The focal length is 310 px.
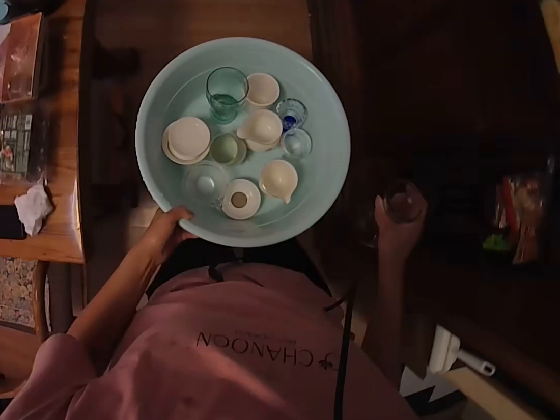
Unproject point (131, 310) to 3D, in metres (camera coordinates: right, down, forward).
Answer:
(-0.209, 0.155, 0.408)

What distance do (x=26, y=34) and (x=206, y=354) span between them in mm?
644

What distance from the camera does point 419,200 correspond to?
50.1 cm

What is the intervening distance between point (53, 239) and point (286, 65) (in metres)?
0.605

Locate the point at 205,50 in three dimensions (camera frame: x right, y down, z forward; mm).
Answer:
(-131, -305, 530)

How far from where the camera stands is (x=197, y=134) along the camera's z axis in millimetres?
579

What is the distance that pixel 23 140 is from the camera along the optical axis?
1.406 feet

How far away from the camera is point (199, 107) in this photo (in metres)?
0.639

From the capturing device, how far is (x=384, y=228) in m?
0.488

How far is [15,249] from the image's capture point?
19.81 inches

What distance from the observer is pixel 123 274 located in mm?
417

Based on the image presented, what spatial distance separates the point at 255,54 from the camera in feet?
1.843

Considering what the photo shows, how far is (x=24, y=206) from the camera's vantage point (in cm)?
47.9

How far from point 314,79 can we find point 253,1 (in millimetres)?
1477

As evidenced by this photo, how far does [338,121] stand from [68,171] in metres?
0.552

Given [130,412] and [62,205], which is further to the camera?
[62,205]

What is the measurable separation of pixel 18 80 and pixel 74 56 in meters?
0.141

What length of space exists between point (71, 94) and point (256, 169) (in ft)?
1.397

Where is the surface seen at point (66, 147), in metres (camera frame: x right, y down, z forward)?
(-0.425, -0.122, 0.517)
